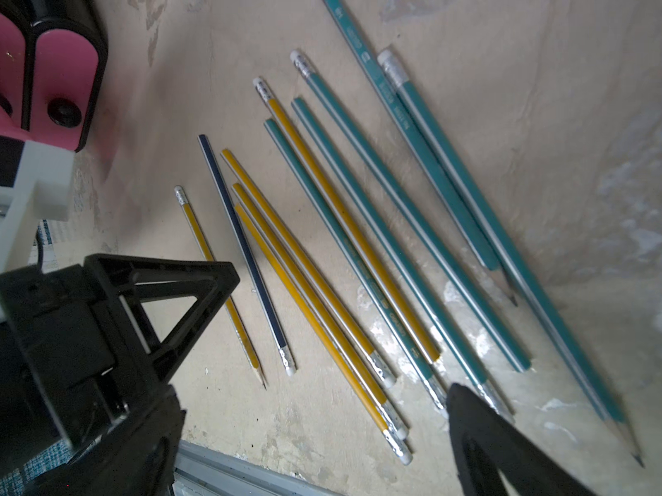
[INFO] range to the dark pencil at pixel x=242, y=244 from gripper tips: 0.142 meters.
